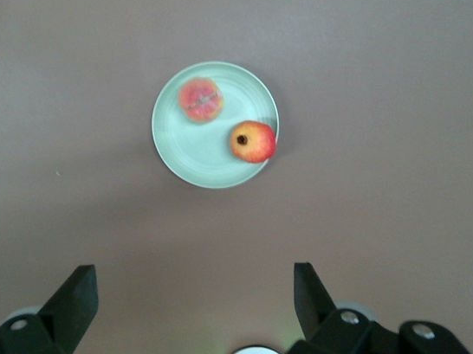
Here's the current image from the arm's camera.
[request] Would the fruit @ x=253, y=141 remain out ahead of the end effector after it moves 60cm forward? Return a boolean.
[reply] false
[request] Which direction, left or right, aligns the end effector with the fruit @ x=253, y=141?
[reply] I'd say right.
